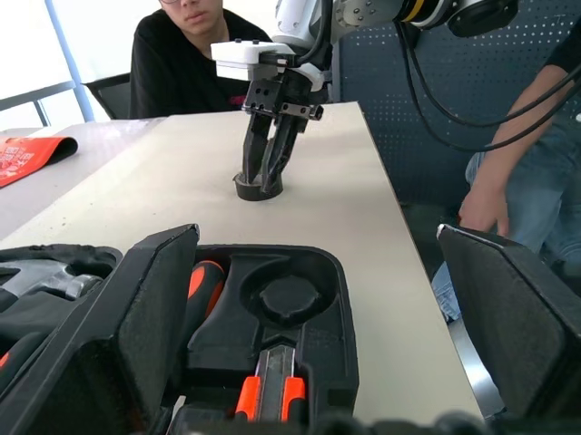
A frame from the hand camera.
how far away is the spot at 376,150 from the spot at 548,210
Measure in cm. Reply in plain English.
The direct distance between the spot at 548,210 and the spot at 376,150 works out to 54.4cm.
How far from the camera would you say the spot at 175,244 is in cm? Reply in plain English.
Seen from the camera, the spot at 175,244 lies at a depth of 8.6cm.
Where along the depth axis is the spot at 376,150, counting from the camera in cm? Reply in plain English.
The camera sees the spot at 376,150 at a depth of 47.5cm.
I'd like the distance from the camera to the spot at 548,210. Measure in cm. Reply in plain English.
In this image, the depth of the spot at 548,210 is roughly 77.3cm.
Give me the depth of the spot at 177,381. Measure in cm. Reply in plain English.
The spot at 177,381 sits 17.6cm from the camera.
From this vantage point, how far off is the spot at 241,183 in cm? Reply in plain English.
Judging by eye, the spot at 241,183 is 38.2cm from the camera.
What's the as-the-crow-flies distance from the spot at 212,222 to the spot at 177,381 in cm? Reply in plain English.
From the spot at 212,222 to the spot at 177,381 it is 19.3cm.
